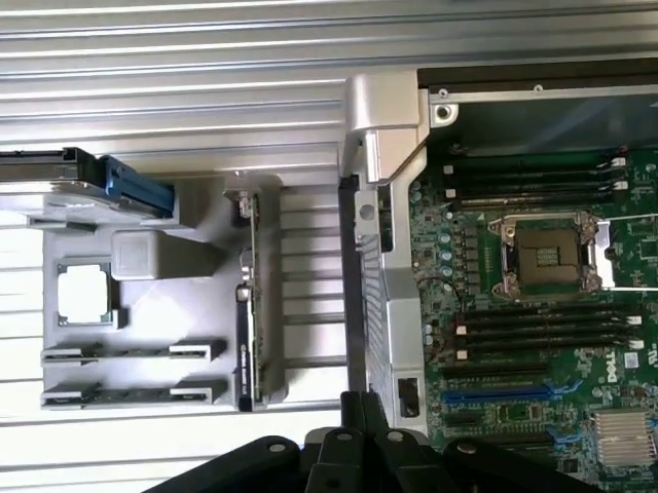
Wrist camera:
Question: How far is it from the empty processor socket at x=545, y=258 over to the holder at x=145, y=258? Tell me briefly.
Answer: It's about 32.2 centimeters.

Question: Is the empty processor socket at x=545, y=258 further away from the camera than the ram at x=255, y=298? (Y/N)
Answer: Y

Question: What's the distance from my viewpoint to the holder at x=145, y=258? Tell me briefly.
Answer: I'd estimate 22.9 centimeters.

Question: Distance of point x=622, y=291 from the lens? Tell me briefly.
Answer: 35.5 centimeters from the camera.

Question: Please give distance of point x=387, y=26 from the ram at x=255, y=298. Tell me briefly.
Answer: The distance is about 28.5 centimeters.

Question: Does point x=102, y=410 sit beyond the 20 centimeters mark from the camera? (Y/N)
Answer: Y

